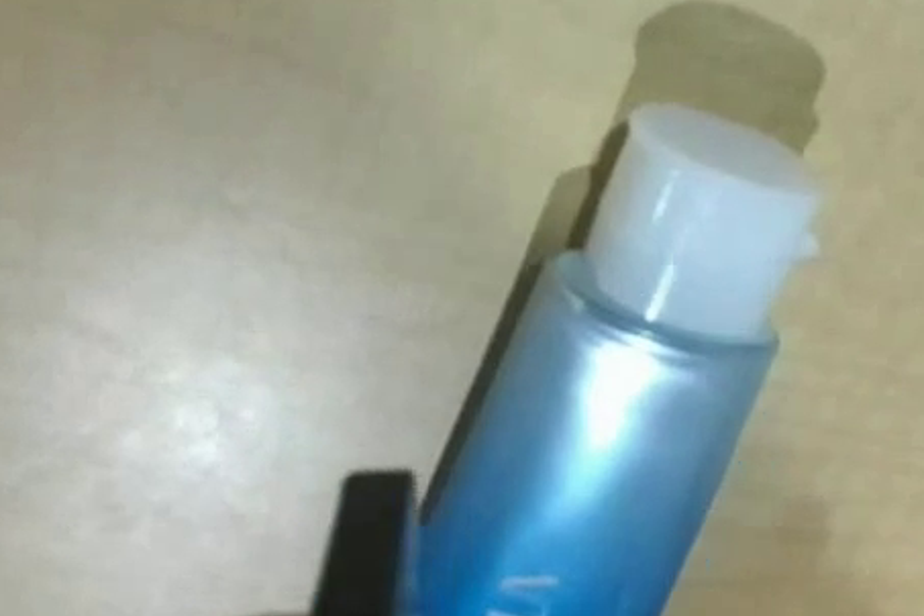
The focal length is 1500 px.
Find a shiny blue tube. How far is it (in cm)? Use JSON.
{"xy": [600, 437], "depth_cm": 23.4}
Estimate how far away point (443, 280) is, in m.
0.25
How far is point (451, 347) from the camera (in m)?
0.25
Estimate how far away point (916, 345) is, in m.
0.26
